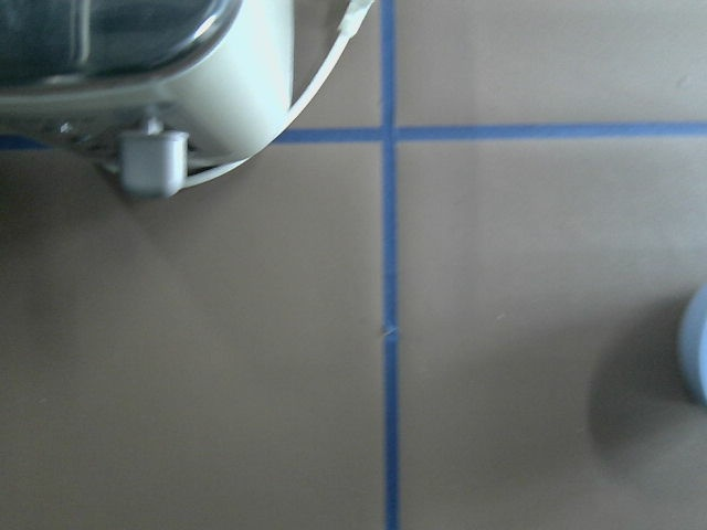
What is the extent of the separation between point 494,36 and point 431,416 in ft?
0.88

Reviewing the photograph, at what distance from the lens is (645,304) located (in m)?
0.36

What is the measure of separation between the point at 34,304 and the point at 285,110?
0.22 m

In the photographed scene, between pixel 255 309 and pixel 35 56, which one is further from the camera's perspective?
pixel 255 309

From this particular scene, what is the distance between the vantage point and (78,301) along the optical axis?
0.35m

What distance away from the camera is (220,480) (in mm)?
356

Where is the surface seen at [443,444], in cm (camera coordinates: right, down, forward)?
(6.3, 12.4, 36.1)

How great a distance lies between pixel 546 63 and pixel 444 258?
0.15 metres

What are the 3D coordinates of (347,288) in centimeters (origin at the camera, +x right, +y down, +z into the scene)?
(-0.5, 1.4, 35.7)

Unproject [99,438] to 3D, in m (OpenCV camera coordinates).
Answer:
(-0.175, 0.118, 0.353)

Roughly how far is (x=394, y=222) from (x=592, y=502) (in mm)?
244

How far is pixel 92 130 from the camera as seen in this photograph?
0.23 metres

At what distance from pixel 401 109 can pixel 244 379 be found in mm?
216

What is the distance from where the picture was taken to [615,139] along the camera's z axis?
36.0 centimetres

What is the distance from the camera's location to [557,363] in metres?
0.36

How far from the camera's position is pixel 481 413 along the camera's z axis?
14.22 inches

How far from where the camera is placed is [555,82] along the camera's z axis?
14.07 inches

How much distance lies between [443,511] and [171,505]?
18.9cm

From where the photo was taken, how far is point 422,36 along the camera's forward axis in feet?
1.16

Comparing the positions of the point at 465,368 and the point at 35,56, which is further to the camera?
the point at 465,368

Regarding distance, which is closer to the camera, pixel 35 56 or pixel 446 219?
pixel 35 56
